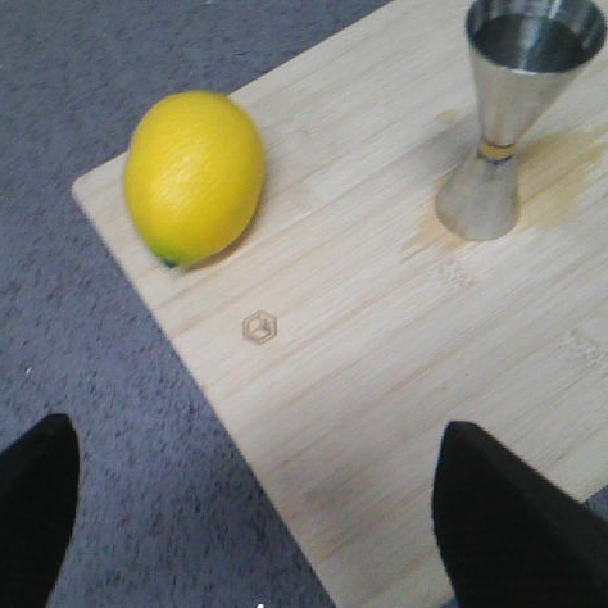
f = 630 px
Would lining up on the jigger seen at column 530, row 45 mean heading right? yep
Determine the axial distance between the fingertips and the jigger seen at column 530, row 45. 157 millimeters
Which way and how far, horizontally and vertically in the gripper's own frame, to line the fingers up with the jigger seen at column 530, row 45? 104 millimeters to the right and 71 millimeters up
